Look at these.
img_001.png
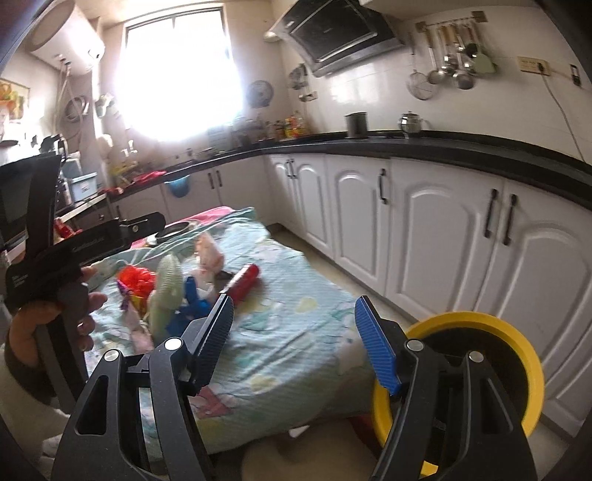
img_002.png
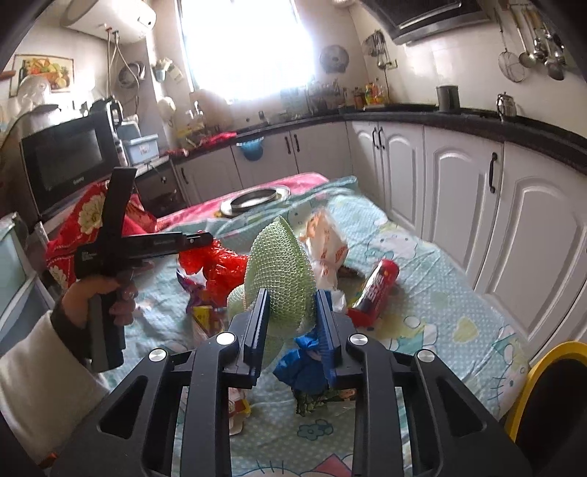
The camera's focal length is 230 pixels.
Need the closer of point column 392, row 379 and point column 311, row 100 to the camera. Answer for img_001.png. Point column 392, row 379.
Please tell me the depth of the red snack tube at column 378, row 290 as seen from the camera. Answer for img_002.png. Approx. 23.5cm.
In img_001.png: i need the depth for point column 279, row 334 Approx. 27.8cm.
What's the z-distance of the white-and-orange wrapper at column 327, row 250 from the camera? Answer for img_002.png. Approx. 27.6cm.
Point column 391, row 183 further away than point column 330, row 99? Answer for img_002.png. No.
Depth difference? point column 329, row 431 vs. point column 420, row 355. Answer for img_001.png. Approx. 18.7cm.
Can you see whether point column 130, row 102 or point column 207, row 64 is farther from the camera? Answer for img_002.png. Point column 207, row 64.
